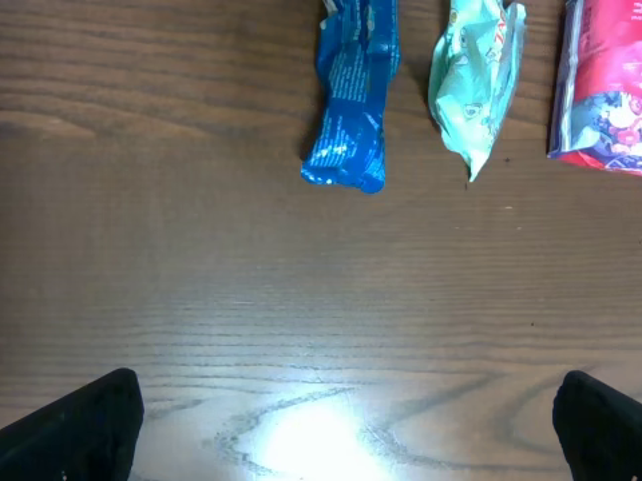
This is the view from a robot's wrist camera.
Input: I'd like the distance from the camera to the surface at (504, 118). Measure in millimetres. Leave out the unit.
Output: 315
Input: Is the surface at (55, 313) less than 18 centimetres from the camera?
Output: No.
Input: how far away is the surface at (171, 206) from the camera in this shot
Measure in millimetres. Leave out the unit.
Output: 296
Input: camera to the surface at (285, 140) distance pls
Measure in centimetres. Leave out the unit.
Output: 30.1
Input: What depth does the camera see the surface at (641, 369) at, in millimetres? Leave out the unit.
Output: 336
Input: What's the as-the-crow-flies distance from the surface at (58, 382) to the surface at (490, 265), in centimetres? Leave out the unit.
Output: 31.0
